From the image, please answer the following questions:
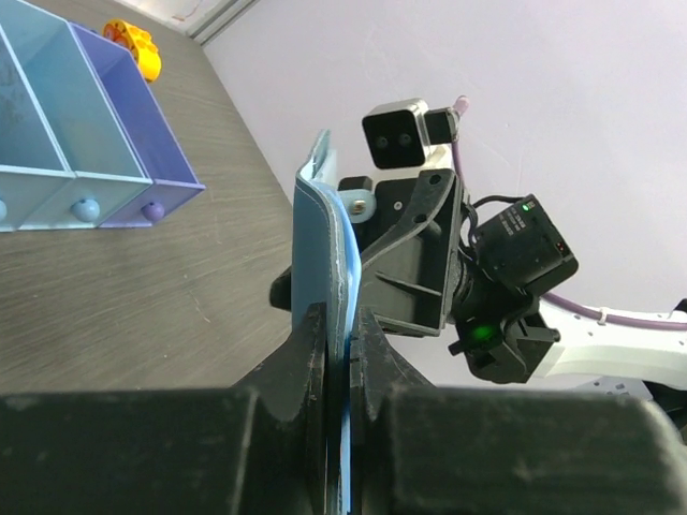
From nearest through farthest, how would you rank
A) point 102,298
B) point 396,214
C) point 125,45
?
1. point 396,214
2. point 102,298
3. point 125,45

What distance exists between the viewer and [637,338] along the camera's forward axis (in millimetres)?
409

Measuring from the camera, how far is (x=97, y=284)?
382 mm

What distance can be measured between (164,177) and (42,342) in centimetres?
19.8

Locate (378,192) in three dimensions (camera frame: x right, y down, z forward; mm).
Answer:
(23, -44, 313)

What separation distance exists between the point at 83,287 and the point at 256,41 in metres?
0.63

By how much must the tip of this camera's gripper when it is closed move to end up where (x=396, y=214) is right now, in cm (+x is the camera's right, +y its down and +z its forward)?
(3.7, -4.7, 14.8)

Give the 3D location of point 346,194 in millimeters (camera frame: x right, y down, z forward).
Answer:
(2, -41, 302)

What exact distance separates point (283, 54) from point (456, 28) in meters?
0.30

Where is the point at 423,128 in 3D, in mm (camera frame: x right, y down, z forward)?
(54, -87, 313)

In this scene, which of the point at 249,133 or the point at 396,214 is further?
the point at 249,133

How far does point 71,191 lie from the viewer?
0.33 m

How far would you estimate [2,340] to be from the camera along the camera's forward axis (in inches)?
11.65

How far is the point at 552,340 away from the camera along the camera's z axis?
0.38 metres

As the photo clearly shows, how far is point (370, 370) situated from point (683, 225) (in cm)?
81.3

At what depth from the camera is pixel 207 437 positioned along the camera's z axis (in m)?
0.03

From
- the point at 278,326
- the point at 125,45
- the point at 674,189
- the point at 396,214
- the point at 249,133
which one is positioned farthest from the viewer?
the point at 249,133

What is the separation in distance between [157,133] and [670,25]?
2.417 ft

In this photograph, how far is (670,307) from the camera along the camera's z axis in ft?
2.40

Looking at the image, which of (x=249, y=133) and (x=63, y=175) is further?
(x=249, y=133)

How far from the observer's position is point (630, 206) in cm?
72.5

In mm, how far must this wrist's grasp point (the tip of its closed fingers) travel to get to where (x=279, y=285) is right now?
90

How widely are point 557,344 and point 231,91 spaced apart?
2.378 feet

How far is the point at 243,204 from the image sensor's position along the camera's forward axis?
68.2 cm

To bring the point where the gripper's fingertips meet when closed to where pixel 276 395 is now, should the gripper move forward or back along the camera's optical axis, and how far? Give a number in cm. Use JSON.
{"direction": "back", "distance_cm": 7.1}

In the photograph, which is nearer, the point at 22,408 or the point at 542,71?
the point at 22,408

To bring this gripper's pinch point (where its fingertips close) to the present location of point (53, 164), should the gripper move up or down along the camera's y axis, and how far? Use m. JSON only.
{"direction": "up", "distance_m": 0.082}
